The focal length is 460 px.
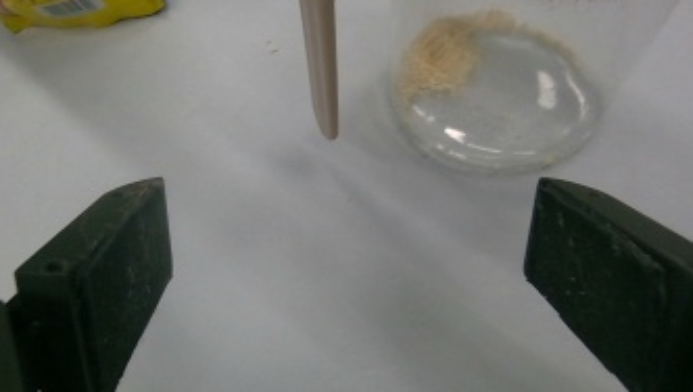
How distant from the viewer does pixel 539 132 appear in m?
0.156

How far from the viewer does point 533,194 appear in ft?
0.527

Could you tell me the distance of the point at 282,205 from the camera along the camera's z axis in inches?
6.62

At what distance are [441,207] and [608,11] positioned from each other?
0.253 ft

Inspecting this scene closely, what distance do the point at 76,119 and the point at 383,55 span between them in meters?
0.144

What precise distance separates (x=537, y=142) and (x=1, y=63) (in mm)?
264

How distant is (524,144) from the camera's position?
6.50 inches

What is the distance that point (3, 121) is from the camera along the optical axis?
20.5 centimetres

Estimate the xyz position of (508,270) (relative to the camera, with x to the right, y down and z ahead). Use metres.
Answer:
(0.051, 0.023, 0.149)

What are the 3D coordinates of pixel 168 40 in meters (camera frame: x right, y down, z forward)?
(-0.090, -0.079, 0.220)

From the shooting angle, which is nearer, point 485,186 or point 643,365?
point 643,365

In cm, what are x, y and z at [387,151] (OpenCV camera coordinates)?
(1.5, -1.7, 17.5)

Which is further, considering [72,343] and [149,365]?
[149,365]

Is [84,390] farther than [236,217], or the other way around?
[236,217]

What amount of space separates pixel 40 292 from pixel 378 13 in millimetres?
192

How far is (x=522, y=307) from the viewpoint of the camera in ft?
0.469

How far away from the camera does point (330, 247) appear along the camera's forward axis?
0.158 meters

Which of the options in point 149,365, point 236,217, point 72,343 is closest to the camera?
point 72,343

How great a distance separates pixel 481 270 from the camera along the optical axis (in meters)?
0.150

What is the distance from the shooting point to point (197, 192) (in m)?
0.174

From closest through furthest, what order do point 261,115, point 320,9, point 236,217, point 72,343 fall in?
1. point 72,343
2. point 320,9
3. point 236,217
4. point 261,115

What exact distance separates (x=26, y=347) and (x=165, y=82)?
0.550 feet
